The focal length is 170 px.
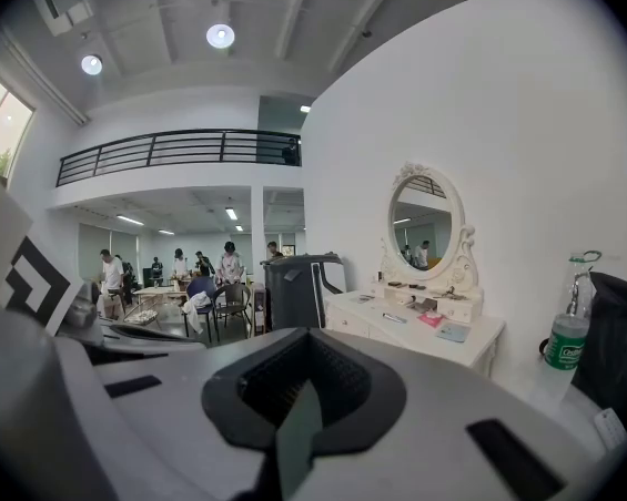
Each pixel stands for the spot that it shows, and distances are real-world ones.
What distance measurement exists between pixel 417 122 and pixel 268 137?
10.452 ft

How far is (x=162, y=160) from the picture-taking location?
2.280 m

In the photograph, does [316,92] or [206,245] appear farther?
[206,245]

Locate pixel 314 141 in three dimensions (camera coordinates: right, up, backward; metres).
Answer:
(0.027, 1.752, -2.419)

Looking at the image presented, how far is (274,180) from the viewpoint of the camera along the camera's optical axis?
2852 mm

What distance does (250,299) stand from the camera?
6.963 feet

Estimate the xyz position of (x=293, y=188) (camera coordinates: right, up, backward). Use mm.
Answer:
(-368, 1149, -3013)

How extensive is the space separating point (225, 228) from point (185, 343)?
6136 mm

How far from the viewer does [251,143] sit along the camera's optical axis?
2.914 meters

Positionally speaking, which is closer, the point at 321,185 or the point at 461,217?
the point at 461,217

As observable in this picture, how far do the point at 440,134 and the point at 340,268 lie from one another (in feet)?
3.974

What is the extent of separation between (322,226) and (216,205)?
300.2cm

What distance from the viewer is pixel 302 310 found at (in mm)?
1302

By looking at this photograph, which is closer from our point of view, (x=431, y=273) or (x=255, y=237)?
(x=431, y=273)

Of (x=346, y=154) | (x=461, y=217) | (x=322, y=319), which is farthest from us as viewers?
(x=346, y=154)

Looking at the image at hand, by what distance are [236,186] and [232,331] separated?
234.8 cm

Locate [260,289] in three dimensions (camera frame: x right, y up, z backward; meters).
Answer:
(-0.636, -0.474, -1.935)

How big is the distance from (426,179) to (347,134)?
1.111m

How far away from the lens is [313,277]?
1.349 metres

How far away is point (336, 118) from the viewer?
5.618 feet

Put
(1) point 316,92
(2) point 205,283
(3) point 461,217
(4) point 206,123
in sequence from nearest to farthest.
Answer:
(3) point 461,217 < (2) point 205,283 < (4) point 206,123 < (1) point 316,92

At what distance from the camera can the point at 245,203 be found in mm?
3886

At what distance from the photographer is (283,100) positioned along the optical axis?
326.5 cm
